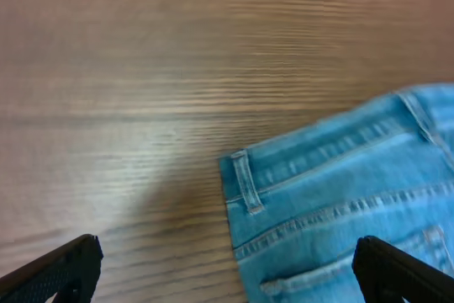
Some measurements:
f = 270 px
Figure out whether the jeans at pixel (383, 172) lies left or right of the hand. Answer: Right
which direction should the robot hand go, and how much, to face the waistband straight on Answer: Right 0.175 metres; up 0.007 metres
how far do I still have to push forward to be even with the jeans Answer: 0.109 metres
Along the line the hand is pointing, how far ahead of the fingertips does the waistband lie? Answer: 0.160 metres
